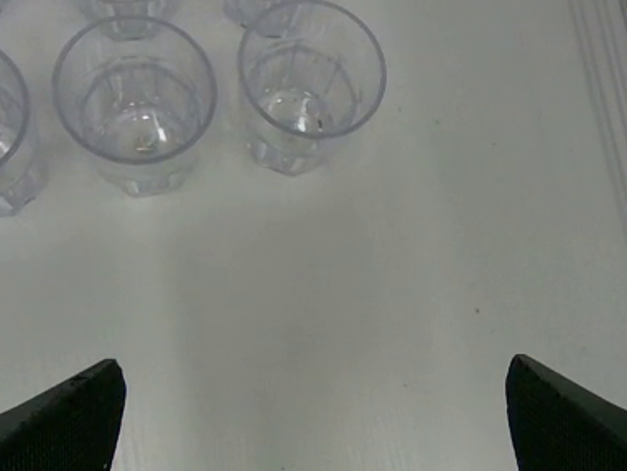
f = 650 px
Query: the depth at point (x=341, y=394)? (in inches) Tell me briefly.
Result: Roughly 16.1 inches.
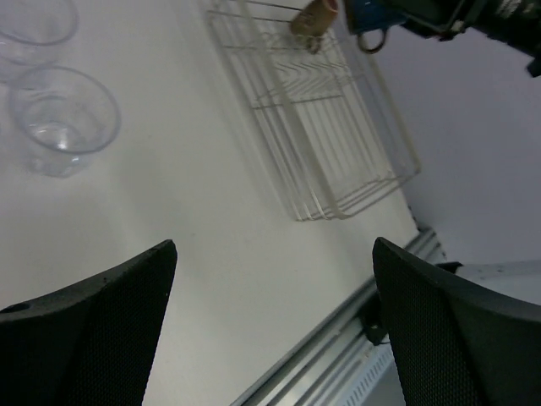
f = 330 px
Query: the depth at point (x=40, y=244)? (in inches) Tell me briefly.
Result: Roughly 12.5 inches.
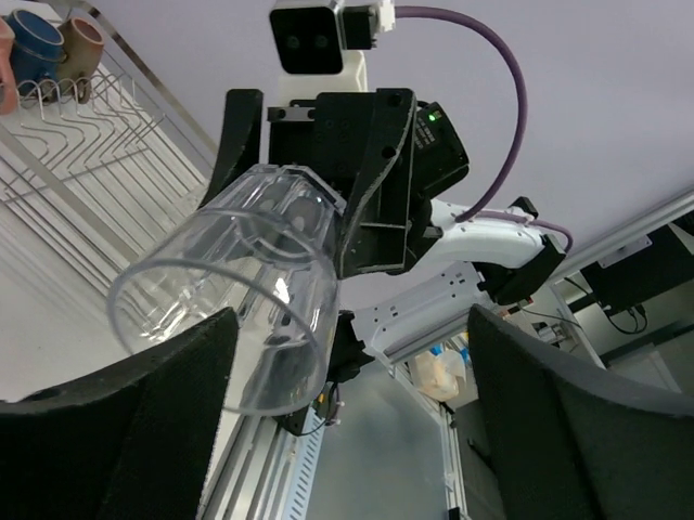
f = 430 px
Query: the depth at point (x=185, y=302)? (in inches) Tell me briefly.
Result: Roughly 6.4 inches.
